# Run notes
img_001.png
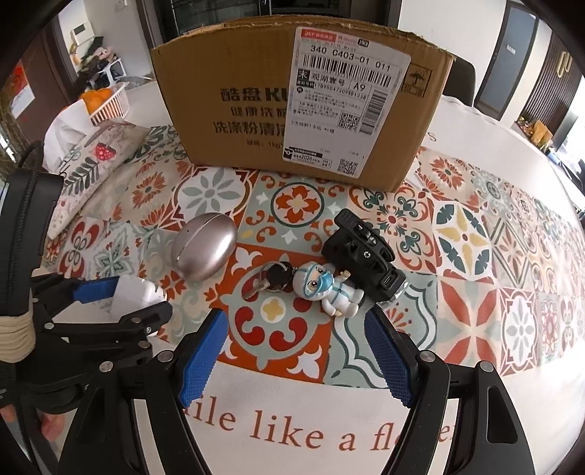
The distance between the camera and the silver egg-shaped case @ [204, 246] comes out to sixteen centimetres.
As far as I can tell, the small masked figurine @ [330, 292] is fifteen centimetres from the camera.
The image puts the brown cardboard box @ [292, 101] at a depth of fourteen centimetres.
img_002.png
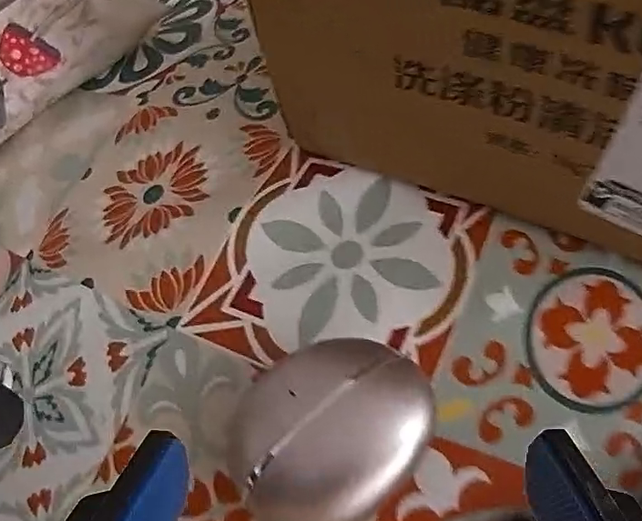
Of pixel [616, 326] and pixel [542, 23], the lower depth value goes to pixel [542, 23].
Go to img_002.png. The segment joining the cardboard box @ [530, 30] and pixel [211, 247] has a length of fourteen centimetres.
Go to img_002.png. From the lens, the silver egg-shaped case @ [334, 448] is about fourteen centimetres away.
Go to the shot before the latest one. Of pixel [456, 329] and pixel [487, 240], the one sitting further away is pixel [487, 240].
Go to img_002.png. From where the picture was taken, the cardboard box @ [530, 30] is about thirteen centimetres away.
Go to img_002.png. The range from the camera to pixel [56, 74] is twenty-seven centimetres.
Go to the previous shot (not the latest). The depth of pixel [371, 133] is fifteen centimetres.
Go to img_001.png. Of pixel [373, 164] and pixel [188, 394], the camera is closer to pixel [188, 394].
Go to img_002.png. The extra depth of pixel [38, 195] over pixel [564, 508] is seventeen centimetres.
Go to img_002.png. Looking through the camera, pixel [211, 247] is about twenty-one centimetres away.
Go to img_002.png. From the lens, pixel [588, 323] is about seventeen centimetres away.
